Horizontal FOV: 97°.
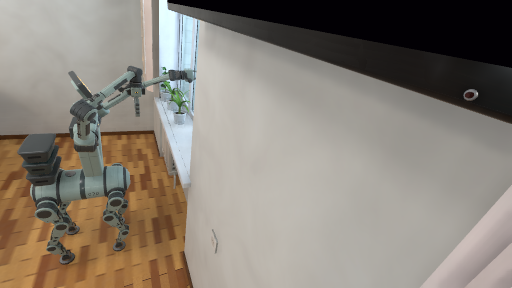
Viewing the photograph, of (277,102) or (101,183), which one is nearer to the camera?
(277,102)

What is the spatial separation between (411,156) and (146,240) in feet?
7.341

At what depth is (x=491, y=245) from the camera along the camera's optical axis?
18.6cm

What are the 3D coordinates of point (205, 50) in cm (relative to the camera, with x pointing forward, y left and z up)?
(108.6, 24.0, 44.5)

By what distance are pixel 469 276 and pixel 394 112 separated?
20.9cm

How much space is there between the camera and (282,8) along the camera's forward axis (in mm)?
283

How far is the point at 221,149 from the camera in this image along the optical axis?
981 mm

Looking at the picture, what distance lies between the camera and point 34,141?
1408mm

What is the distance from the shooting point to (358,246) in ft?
1.319

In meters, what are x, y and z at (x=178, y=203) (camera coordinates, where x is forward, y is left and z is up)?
(2.471, 0.839, -0.644)

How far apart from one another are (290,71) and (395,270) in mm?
430

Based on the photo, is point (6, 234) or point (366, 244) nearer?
point (366, 244)

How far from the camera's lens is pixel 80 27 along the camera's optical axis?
2656 mm

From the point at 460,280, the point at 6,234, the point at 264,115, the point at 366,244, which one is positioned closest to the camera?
the point at 460,280

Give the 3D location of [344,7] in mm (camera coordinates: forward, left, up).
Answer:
(204, -79, 122)

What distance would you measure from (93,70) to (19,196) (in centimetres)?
162.6

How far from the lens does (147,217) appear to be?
223.6cm

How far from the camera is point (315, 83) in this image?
468 mm

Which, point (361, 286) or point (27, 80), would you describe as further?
point (27, 80)

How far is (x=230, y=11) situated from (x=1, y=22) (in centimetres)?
339.2

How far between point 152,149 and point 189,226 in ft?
6.395

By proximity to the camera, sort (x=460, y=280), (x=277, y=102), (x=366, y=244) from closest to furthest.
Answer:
(x=460, y=280), (x=366, y=244), (x=277, y=102)

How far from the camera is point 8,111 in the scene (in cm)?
273.9
